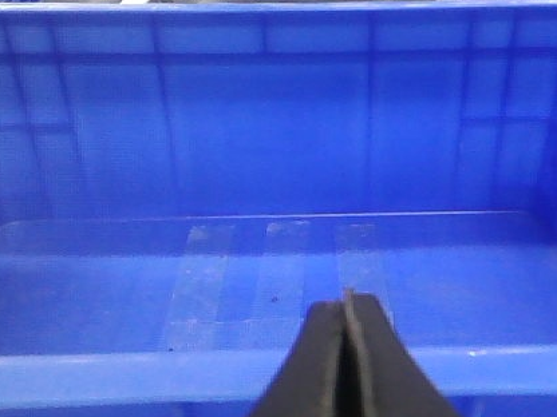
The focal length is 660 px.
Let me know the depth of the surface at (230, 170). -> Approx. 47.4 cm.
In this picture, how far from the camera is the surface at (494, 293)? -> Approx. 41.5 cm.
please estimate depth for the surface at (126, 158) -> Approx. 47.2 cm.
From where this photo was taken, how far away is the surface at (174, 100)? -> Approx. 44.8 cm.
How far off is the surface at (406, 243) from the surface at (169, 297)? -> Approx. 16.5 cm.
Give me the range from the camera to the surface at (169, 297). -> Approx. 43.1 cm.
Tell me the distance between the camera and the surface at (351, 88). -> Approx. 43.9 cm.
